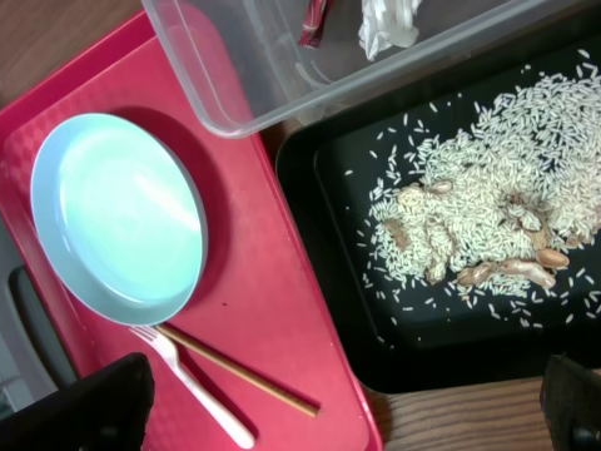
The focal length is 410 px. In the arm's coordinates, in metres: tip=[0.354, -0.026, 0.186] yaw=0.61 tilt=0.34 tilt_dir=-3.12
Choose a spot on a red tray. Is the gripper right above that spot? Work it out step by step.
Red tray: pixel (254, 313)
Spot straight below the gripper: (429, 212)
Offset right in the image ≈ -0.141 m
Offset up in the image ≈ -0.098 m
Image right, in the arm's axes = (cos(yaw), sin(yaw)) = (cos(0.61), sin(0.61)) = (0.820, 0.573)
Image up, in the arm's axes = (-sin(yaw), cos(yaw)) = (-0.573, 0.820)
Move = offset right · image right + offset up · image up = -0.141 · (0.820, 0.573) + (-0.098) · (-0.573, 0.820) = (-0.059, -0.161) m
New position = tip + move = (0.354, -0.026) + (-0.059, -0.161) = (0.295, -0.187) m
Length of the move = √((-0.059)² + (-0.161)²) = 0.171 m
Lined up (within 0.02 m)? 0.171 ≥ 0.02, so no
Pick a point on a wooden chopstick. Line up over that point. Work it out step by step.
Wooden chopstick: pixel (304, 406)
Spot straight below the gripper: (429, 212)
Offset right in the image ≈ -0.096 m
Offset up in the image ≈ -0.176 m
Image right, in the arm's axes = (cos(yaw), sin(yaw)) = (cos(0.61), sin(0.61)) = (0.820, 0.573)
Image up, in the arm's axes = (-sin(yaw), cos(yaw)) = (-0.573, 0.820)
Move = offset right · image right + offset up · image up = -0.096 · (0.820, 0.573) + (-0.176) · (-0.573, 0.820) = (0.022, -0.199) m
New position = tip + move = (0.354, -0.026) + (0.022, -0.199) = (0.376, -0.225) m
Length of the move = √(0.022² + (-0.199)²) = 0.200 m
Lined up before the move (within 0.02 m)? 0.200 ≥ 0.02, so no
